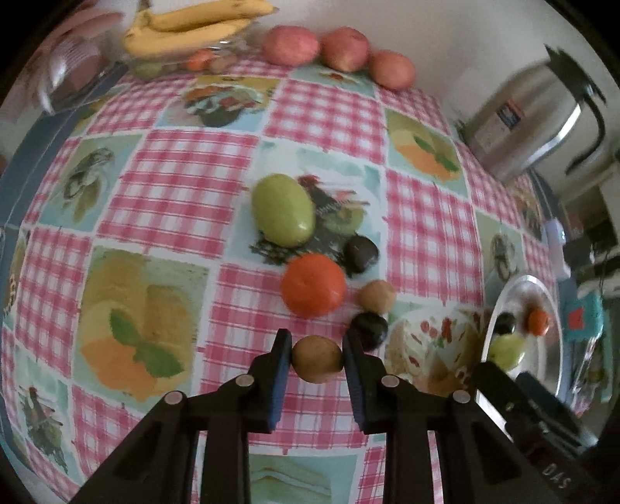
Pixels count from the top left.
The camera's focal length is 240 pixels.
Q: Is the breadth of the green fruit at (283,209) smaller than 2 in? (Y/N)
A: Y
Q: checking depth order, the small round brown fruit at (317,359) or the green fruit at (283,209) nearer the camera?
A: That's the small round brown fruit.
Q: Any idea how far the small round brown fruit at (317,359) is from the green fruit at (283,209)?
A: Roughly 0.087 m in a straight line.
